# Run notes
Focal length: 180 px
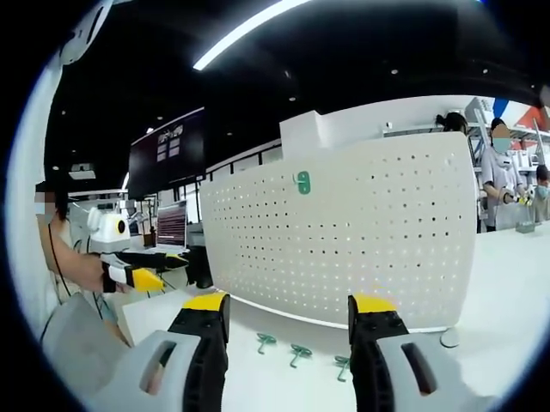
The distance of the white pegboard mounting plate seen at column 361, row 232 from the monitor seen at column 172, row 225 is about 87.3 cm.
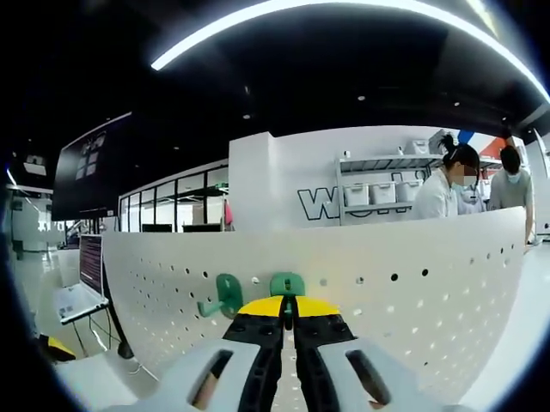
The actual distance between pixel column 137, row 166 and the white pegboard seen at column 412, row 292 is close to 479.5 cm.
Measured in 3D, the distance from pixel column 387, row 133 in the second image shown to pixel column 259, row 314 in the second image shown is 301.5 cm.
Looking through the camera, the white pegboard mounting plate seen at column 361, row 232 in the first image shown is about 29.6 cm away.
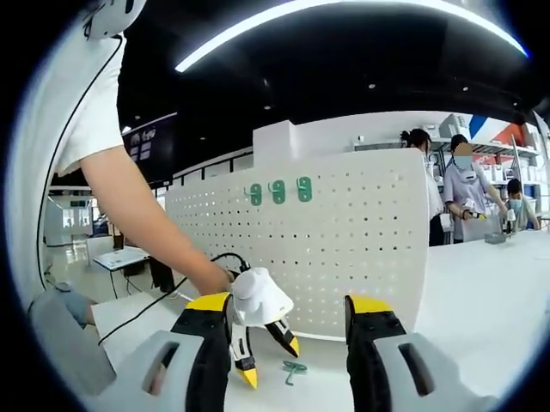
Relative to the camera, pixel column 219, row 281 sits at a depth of 24.2 cm.
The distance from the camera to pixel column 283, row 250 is 34.7 cm.
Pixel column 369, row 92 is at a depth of 206.5 cm.
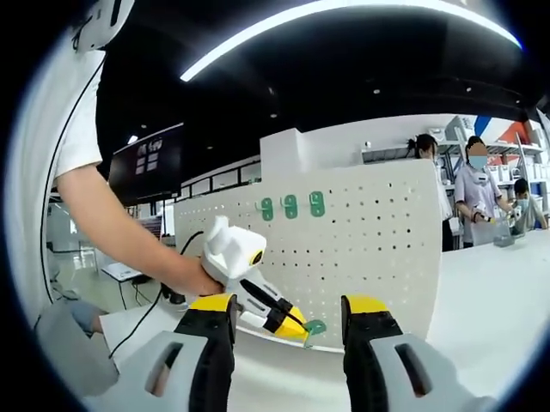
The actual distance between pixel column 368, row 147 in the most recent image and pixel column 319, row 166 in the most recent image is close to 100.8 cm.
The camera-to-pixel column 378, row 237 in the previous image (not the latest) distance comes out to 27.5 cm.
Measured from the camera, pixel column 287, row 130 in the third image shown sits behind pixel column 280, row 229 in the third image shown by 248.6 cm.
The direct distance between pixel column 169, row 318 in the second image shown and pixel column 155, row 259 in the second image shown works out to 7.8 cm.
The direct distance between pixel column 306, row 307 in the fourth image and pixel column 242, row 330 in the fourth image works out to 21.2 cm.
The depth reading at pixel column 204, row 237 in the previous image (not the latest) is 43.9 cm.
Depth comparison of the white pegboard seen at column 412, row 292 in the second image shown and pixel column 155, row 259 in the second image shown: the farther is pixel column 155, row 259 in the second image shown.
